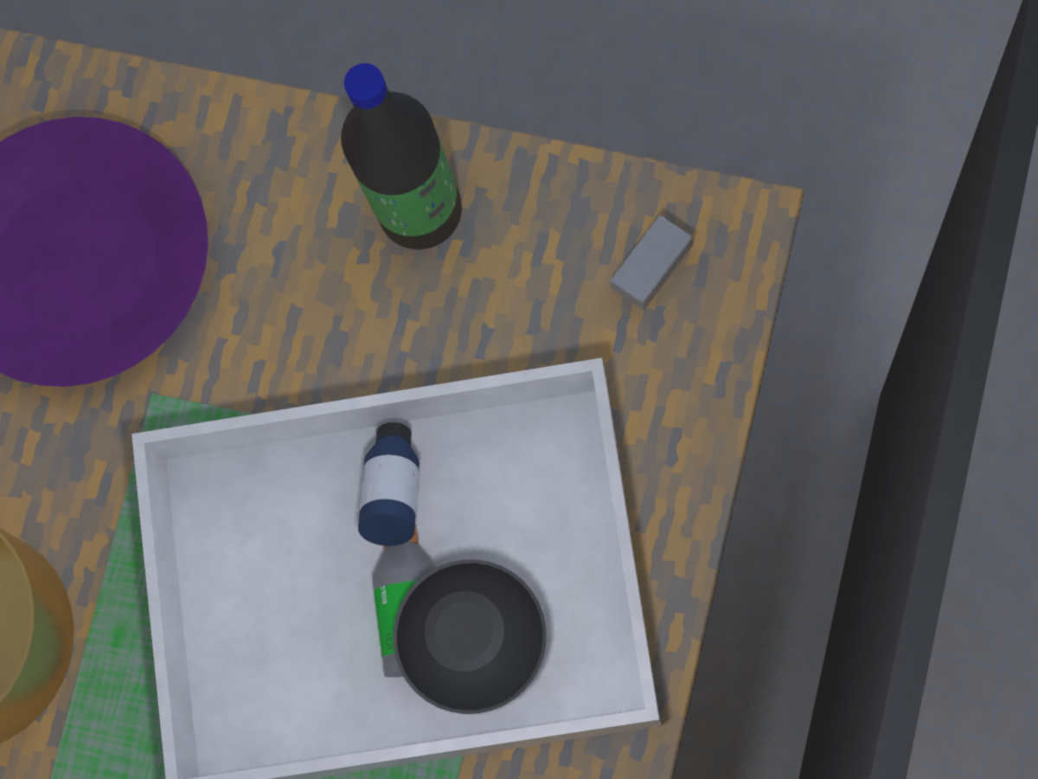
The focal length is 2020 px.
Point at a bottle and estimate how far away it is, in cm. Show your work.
Position in the image: (399, 162)
Edge pixels: (355, 175), (437, 134)
Apparent span = sqrt((437 - 355)**2 + (175 - 134)**2) = 92 px
Real span ~ 7.3 cm
Distance = focal length * real span / apparent span = 2020 * 7.3 / 92 = 160.3 cm
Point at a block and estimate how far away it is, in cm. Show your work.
Position in the image: (651, 262)
Edge pixels: (625, 297), (678, 227)
Apparent span = sqrt((678 - 625)**2 + (297 - 227)**2) = 88 px
Real span ~ 7.7 cm
Distance = focal length * real span / apparent span = 2020 * 7.7 / 88 = 176.8 cm
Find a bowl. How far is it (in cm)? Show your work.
Position in the image: (470, 636)
Edge pixels: (414, 691), (524, 581)
Apparent span = sqrt((524 - 414)**2 + (691 - 581)**2) = 156 px
Real span ~ 12.4 cm
Distance = focal length * real span / apparent span = 2020 * 12.4 / 156 = 160.6 cm
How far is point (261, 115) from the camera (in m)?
1.834
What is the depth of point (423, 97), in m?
2.606
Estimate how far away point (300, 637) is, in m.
1.715
